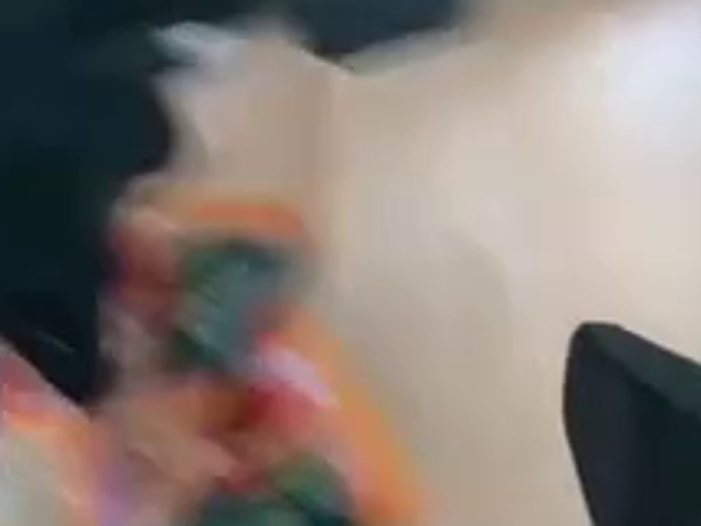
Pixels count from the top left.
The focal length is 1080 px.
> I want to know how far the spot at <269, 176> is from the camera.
About 27.3 centimeters
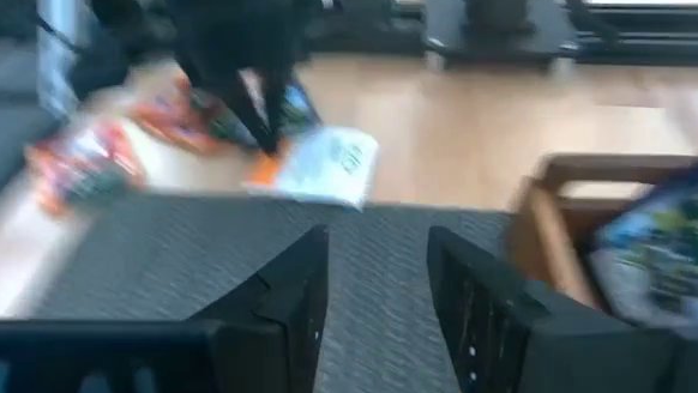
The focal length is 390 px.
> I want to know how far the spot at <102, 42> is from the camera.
About 20.7 centimeters
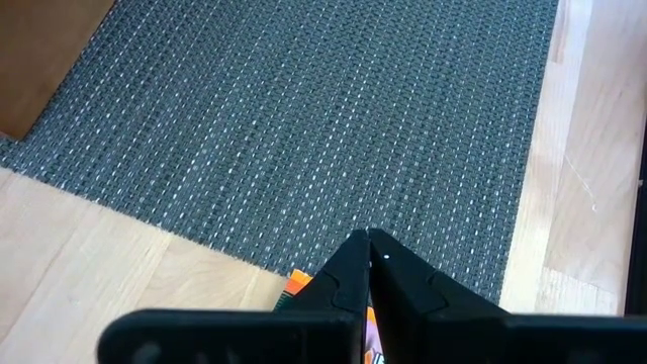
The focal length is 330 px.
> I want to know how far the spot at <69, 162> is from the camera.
About 18.2 centimeters
